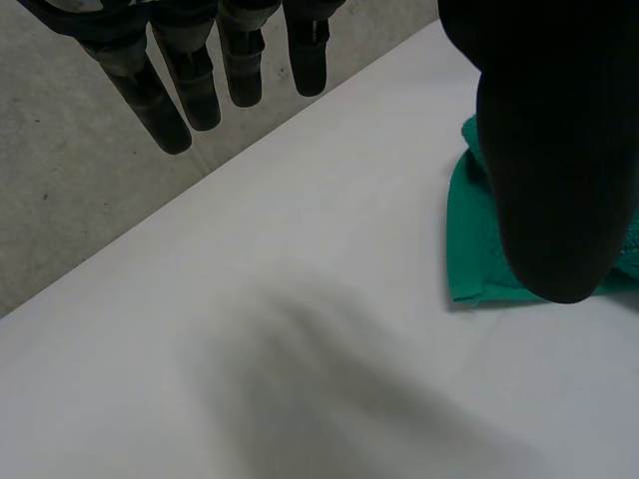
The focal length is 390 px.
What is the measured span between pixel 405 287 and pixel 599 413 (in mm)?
130

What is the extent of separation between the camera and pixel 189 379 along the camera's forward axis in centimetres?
30.8

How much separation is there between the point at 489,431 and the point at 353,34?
77.1 centimetres

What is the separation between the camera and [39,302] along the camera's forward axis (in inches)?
19.82

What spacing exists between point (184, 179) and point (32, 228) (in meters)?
0.216

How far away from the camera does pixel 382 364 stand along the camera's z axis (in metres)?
0.238

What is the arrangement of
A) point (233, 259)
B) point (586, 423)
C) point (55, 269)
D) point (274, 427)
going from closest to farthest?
point (586, 423), point (274, 427), point (233, 259), point (55, 269)

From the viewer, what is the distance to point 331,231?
37.1 cm

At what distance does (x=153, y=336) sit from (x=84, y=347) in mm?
86

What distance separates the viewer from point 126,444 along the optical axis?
0.283 metres

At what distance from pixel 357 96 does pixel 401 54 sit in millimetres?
198

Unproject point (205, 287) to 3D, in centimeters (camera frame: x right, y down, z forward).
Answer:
(-11.7, 4.6, 39.7)

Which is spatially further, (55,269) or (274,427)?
(55,269)

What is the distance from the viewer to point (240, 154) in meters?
0.667

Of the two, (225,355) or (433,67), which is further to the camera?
(433,67)

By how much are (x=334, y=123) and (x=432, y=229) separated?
1.084ft

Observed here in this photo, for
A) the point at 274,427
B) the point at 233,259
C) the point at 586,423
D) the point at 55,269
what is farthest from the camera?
the point at 55,269

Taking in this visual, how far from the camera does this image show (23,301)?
529 millimetres

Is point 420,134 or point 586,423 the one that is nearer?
point 586,423

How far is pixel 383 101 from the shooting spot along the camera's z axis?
0.572 m

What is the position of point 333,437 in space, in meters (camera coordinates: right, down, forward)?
(0.008, 0.109, 0.218)

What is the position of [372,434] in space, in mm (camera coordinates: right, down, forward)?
(28, 103, 209)

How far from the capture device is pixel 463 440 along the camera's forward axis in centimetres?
18.8
